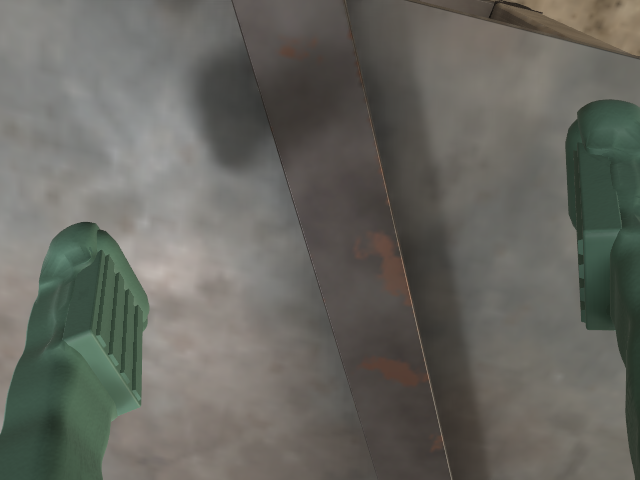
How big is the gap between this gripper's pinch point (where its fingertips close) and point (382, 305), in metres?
0.044

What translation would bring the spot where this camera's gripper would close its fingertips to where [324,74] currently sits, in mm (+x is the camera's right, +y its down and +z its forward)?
(-3, -35, 5)

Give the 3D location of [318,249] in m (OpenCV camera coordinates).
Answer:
(0.000, 0.003, 0.162)

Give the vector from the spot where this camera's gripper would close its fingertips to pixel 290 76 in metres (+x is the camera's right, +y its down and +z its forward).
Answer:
(-0.011, -0.034, 0.006)

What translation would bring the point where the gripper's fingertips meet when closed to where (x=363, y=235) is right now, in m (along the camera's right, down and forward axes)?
(0.008, 0.004, 0.024)

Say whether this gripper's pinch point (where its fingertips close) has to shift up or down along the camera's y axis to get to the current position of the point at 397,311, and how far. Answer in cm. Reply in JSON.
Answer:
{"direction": "down", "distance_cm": 2.6}

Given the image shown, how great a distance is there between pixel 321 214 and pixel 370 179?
1.6 cm

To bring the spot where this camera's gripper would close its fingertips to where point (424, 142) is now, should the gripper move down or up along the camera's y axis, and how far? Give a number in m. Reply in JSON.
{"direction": "up", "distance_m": 0.024}

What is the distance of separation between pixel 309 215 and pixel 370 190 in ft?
0.058

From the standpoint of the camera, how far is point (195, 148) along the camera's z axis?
17.8cm

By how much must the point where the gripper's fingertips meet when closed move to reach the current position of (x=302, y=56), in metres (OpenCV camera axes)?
(-0.008, -0.038, 0.003)

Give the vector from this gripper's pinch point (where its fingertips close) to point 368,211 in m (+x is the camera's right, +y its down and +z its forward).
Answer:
(0.009, -0.003, 0.021)

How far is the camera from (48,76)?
0.170 meters

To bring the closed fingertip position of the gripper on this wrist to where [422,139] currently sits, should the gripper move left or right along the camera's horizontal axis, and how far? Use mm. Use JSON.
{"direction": "right", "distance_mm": 26}

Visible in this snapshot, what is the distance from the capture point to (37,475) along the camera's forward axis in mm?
83

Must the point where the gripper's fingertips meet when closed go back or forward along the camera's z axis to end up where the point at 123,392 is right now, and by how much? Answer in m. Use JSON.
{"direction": "back", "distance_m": 0.021}

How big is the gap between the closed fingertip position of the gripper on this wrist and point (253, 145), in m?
0.052

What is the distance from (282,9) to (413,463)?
149mm

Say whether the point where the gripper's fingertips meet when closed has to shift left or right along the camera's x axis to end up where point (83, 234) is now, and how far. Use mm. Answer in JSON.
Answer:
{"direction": "left", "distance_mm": 56}

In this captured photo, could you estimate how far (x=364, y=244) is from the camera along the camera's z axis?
16.1cm
